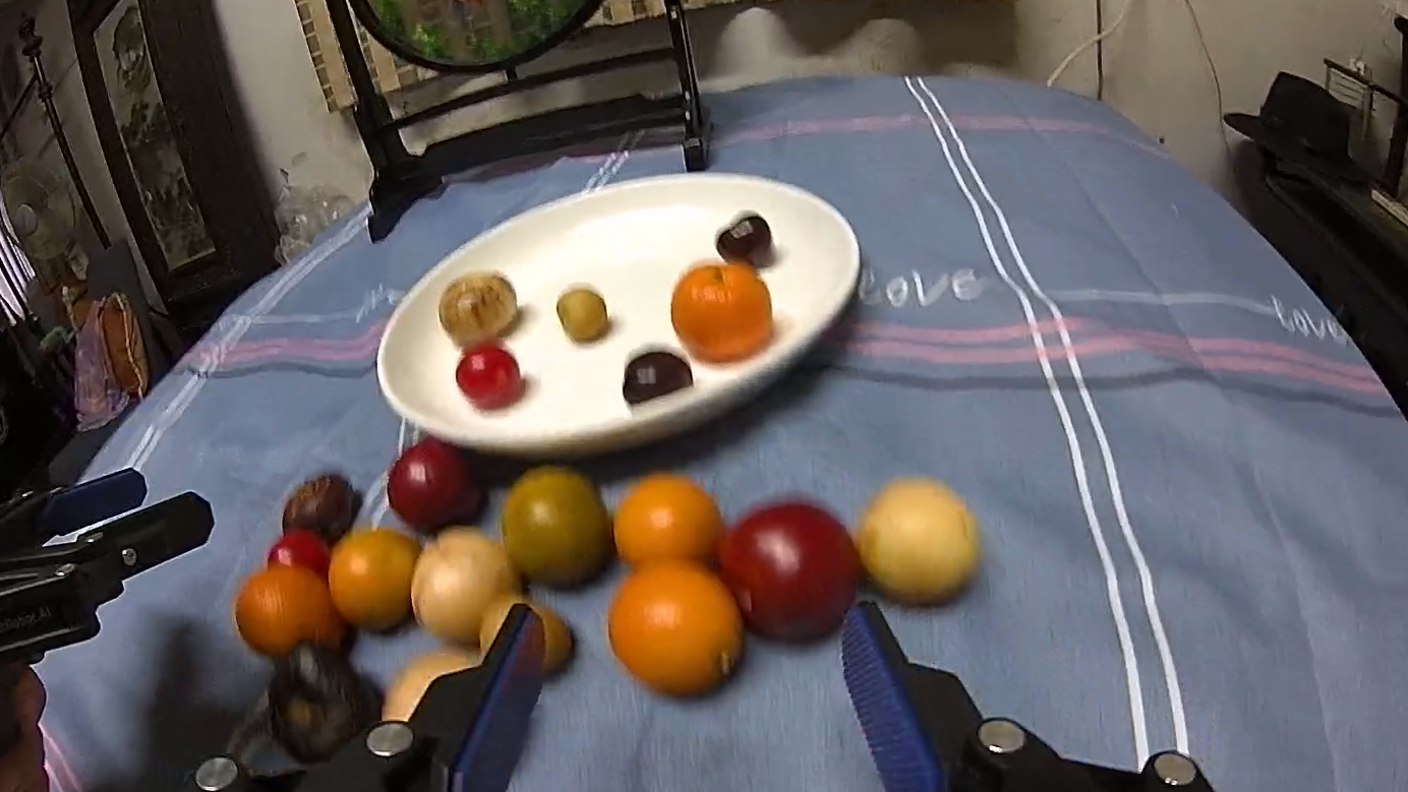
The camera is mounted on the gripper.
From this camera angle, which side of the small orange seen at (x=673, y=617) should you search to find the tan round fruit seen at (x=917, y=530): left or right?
Right.
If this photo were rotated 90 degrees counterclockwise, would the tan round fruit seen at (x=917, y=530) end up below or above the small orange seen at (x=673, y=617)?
Above.
